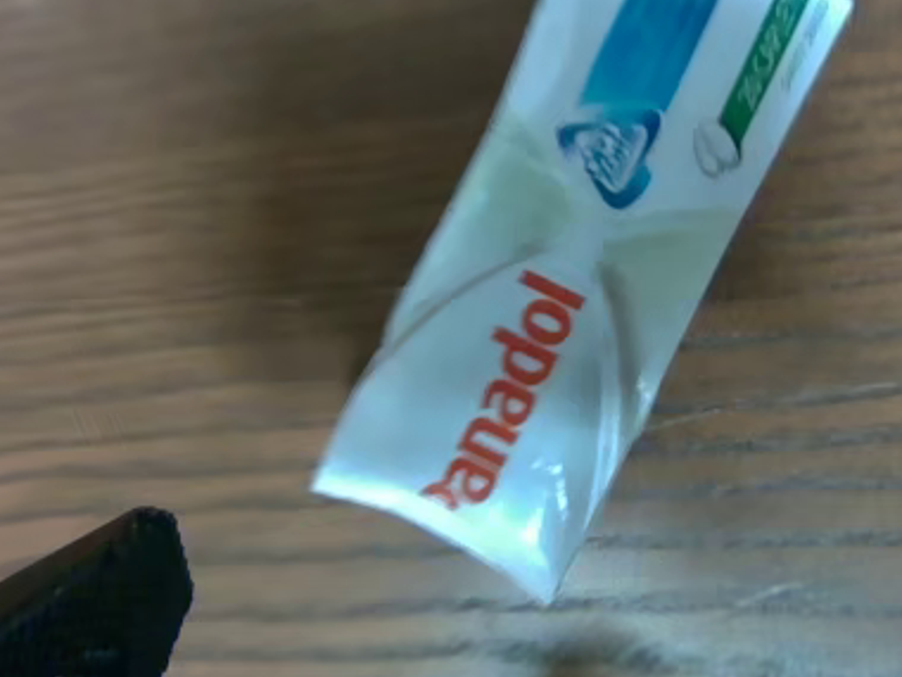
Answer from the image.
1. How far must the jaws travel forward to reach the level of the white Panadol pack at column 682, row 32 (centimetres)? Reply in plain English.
Something like 7.0 centimeters.
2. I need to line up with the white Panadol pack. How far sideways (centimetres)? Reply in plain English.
2.7 centimeters right to line up with the white Panadol pack.
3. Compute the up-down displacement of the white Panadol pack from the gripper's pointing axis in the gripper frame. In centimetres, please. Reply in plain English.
Moving 5.0 centimeters up aligns it.
